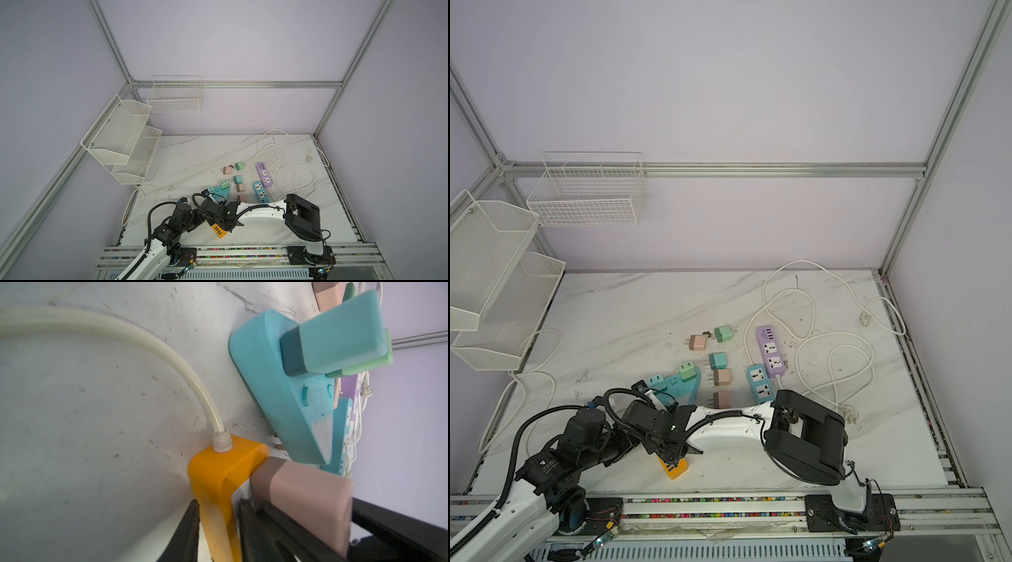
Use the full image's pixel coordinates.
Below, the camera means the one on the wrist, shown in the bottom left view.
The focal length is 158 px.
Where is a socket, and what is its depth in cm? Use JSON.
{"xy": [218, 474], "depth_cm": 8.6}
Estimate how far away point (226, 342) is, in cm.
11.6
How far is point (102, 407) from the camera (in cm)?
7.1
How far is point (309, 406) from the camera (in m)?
0.12
